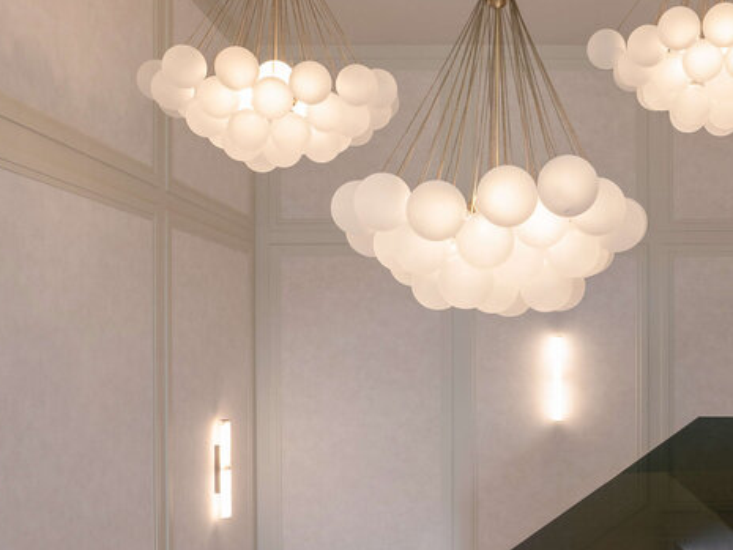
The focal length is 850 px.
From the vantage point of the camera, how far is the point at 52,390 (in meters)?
3.01

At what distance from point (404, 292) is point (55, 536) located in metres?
2.86

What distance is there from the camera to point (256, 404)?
5.42 metres

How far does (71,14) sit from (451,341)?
289 cm

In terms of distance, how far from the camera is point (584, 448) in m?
5.13

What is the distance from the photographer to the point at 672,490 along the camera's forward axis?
3.67 m

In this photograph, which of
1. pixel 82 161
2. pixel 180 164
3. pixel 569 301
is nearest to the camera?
pixel 569 301

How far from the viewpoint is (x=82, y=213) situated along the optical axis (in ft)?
10.8

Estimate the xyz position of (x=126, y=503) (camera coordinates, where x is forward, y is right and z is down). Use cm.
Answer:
(354, -92, 92)

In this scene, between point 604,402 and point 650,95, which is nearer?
point 650,95

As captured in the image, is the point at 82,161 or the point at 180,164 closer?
the point at 82,161

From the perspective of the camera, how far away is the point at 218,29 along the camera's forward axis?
4.94 metres

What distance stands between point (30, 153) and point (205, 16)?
210 centimetres

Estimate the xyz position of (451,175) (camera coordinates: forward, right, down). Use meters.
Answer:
(5.21, 0.55, -0.59)

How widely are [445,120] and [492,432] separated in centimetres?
192

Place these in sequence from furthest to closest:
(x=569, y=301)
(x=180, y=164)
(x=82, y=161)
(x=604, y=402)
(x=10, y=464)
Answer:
(x=604, y=402)
(x=180, y=164)
(x=82, y=161)
(x=10, y=464)
(x=569, y=301)

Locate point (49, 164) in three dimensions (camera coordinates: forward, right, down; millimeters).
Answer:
(3075, -1004, -349)

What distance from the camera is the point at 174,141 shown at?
168 inches

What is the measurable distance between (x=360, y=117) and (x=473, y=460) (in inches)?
121

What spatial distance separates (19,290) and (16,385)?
0.95 ft

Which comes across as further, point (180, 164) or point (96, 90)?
point (180, 164)

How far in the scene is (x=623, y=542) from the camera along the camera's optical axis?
373cm

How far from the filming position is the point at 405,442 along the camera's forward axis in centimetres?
532
